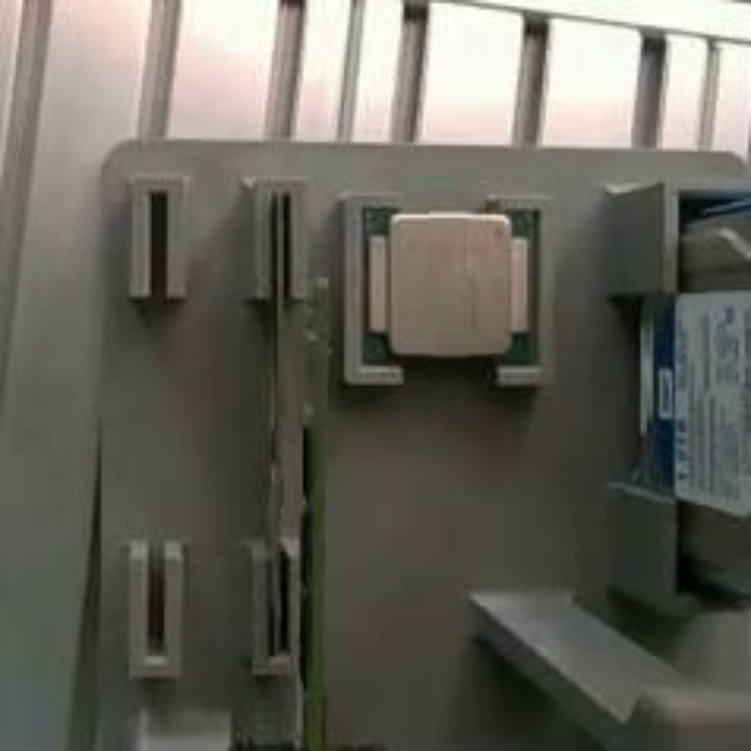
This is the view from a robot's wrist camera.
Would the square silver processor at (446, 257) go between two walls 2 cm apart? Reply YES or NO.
NO.
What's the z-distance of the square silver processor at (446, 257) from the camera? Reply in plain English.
In camera coordinates, the square silver processor at (446, 257) has a depth of 37.8 cm.
